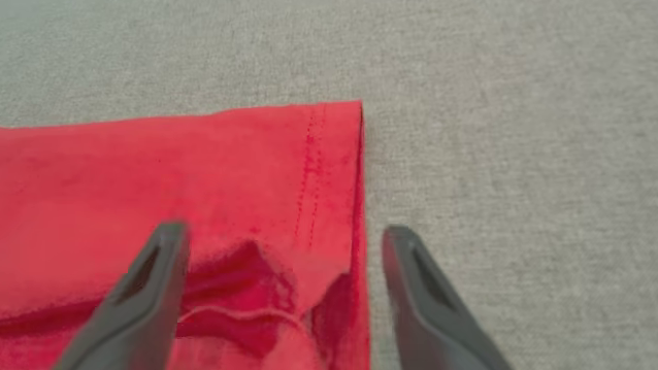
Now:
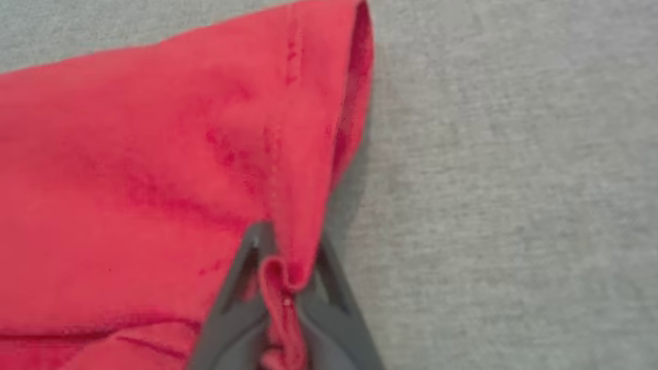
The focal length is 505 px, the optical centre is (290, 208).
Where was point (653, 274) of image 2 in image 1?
[616, 303]
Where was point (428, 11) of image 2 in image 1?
[444, 86]
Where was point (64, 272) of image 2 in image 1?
hidden
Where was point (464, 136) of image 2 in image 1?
[472, 190]
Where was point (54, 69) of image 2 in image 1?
[139, 120]
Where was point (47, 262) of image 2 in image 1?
hidden
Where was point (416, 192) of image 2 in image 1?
[432, 232]
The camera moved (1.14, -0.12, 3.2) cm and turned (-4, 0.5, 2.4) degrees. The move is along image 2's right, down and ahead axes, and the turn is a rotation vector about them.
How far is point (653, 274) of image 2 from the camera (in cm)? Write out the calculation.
In image 1: (616, 303)
Lens distortion: small
Without the rotation = (616, 303) rotated by (4, -0.5, -2.4) degrees = (610, 253)
Disparity in x = 610 − 653 = -43 px
Pixels from centre = 610 − 290 = 320 px
Depth = (focal length × move right − pixels from centre × move ahead) ÷ disparity = (505 × 1.14 − 320 × 3.2) ÷ (-43) = (575.7 − 1024) ÷ (-43) = -448.3 ÷ (-43) = 10.4 cm
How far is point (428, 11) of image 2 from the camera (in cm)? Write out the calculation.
In image 1: (444, 86)
Lens distortion: small
Without the rotation = (444, 86) rotated by (4, -0.5, -2.4) degrees = (436, 42)
Disparity in y = 42 − 11 = 31 px
Pixels from centre = 42 − 208 = -166 px
Depth = (focal length × move down − pixels from centre × move ahead) ÷ disparity = (505 × (-0.12) − (-166) × 3.2) ÷ 31 = (-60.6 − (-531.2)) ÷ 31 = 470.6 ÷ 31 = 15.2 cm
